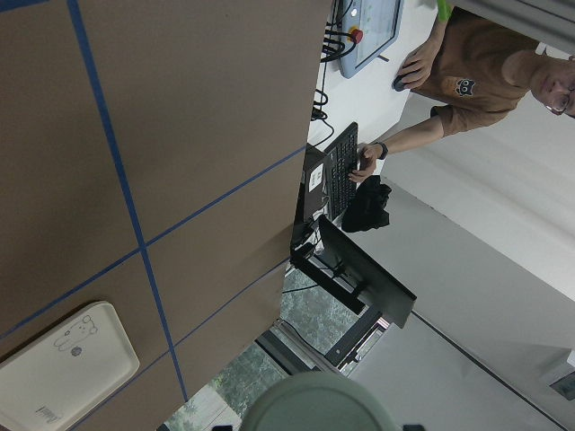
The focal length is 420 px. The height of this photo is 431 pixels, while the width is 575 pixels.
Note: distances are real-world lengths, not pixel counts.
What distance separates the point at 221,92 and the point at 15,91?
266 mm

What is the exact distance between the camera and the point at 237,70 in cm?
59.2

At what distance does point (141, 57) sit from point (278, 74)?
251mm

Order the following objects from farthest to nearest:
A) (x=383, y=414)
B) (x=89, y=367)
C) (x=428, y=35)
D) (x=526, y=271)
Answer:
(x=526, y=271)
(x=428, y=35)
(x=89, y=367)
(x=383, y=414)

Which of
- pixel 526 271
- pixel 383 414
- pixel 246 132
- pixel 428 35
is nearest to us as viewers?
pixel 383 414

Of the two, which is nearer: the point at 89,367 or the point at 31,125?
the point at 31,125

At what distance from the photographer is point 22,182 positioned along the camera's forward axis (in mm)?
449

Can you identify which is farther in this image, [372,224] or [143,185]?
[372,224]

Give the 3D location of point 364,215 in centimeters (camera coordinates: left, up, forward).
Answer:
(-29.5, 0.5, 160.4)

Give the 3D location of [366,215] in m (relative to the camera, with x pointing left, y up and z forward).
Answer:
(-0.302, 0.009, 1.601)

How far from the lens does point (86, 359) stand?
0.732 m

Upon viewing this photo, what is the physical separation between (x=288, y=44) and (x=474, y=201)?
2.044 metres

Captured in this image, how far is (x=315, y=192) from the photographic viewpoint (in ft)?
3.803

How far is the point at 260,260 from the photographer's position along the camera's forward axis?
1.045 m

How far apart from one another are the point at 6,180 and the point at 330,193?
3.402 feet

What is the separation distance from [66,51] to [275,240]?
698 millimetres

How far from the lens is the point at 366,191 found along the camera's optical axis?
5.198 feet

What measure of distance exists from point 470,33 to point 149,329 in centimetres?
134.5

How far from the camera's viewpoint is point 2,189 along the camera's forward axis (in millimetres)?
437

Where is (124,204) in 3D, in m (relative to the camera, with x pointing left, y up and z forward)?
(0.227, 0.018, 0.582)

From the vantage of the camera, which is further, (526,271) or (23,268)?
(526,271)

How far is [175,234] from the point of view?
2.346ft

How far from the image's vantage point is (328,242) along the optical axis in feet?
3.905
